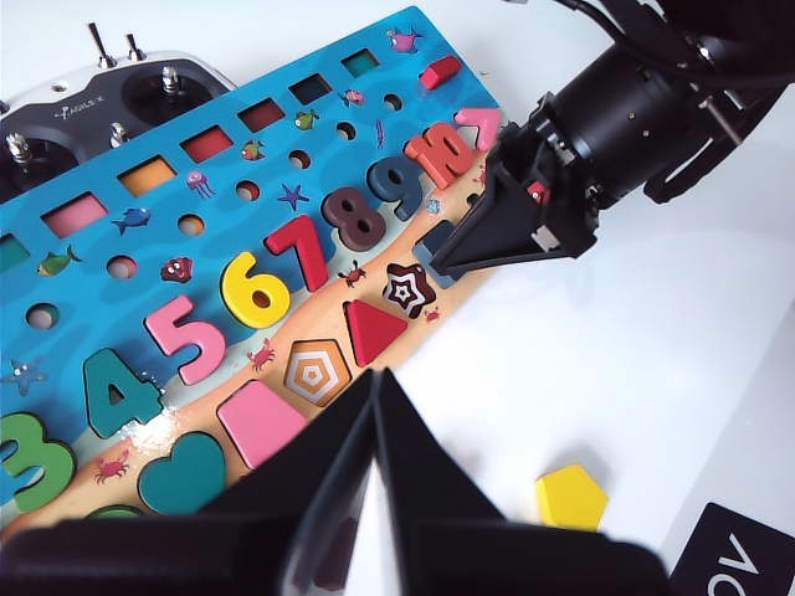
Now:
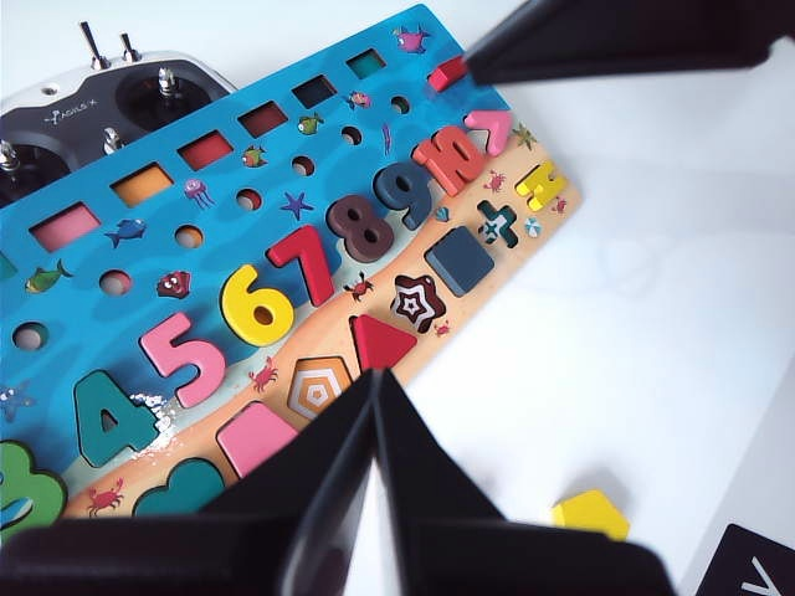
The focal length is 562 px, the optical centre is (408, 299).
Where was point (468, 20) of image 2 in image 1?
[458, 20]
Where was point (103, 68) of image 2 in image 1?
[110, 67]
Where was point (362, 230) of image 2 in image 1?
[355, 220]
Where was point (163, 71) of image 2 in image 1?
[166, 69]
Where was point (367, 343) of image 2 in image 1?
[360, 327]
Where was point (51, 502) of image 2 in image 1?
[62, 470]
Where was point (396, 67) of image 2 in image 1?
[389, 66]
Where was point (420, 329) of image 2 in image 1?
[411, 315]
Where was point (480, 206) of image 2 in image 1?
[469, 199]
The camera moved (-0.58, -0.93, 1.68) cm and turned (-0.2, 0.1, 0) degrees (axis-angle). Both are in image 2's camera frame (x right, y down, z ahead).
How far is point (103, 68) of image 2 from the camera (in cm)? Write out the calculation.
In image 1: (110, 67)
Lens distortion: small
Without the rotation = (110, 67) rotated by (0.2, -0.1, 0) degrees = (108, 64)
Disparity in x = 108 − 103 = 5 px, too small to triangulate
Depth ≈ 33.2 cm
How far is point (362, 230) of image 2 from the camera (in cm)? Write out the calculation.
In image 1: (355, 220)
Lens distortion: small
Without the rotation = (355, 220) rotated by (0.2, -0.1, 0) degrees = (354, 218)
Disparity in y = 218 − 230 = -12 px
Pixels from centre = 218 − 299 = -81 px
Depth = (focal length × move down − pixels from centre × move ahead) / disparity = (562 × (-0.93) − (-81) × 1.68) / (-12) = (-522.66 − (-136.08)) / (-12) = -386.58 / (-12) = 32.2 cm
